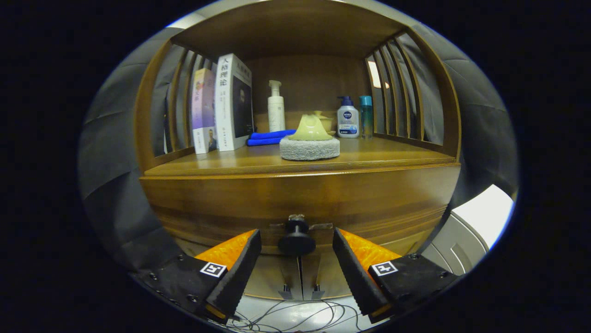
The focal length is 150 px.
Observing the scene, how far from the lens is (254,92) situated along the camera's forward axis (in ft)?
1.38

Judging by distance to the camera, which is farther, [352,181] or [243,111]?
[243,111]

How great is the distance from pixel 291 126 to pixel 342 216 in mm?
388

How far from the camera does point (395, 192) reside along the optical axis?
149 millimetres

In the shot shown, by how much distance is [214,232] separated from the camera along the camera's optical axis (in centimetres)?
16.8

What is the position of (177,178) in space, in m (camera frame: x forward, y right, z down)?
(0.149, -0.157, 0.008)

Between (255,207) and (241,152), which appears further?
(241,152)

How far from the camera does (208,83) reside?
0.781 feet

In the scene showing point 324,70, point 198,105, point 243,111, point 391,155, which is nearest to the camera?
point 391,155

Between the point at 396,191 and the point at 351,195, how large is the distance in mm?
58

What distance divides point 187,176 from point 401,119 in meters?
0.45

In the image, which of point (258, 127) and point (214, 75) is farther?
point (258, 127)

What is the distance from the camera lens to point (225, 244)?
0.10 meters

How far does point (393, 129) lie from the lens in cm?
33.4

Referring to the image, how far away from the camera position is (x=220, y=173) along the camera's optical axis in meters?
0.15

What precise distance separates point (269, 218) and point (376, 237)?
14.6 cm

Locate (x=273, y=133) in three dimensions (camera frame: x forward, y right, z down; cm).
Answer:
(31.9, -5.6, -9.9)

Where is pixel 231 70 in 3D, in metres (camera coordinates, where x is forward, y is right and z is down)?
(0.223, -0.142, -0.245)

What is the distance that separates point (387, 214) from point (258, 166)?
0.17m

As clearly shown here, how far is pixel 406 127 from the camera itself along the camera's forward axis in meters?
0.27

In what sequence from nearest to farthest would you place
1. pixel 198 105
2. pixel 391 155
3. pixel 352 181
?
1. pixel 352 181
2. pixel 391 155
3. pixel 198 105

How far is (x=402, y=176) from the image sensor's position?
14.3cm

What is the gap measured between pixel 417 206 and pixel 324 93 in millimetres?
447
